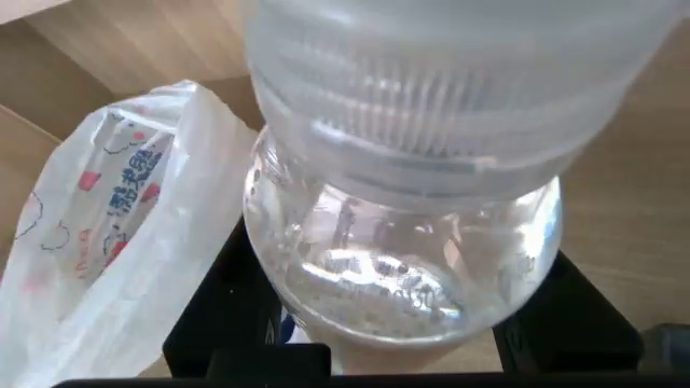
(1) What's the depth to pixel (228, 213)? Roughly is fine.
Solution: 15 inches
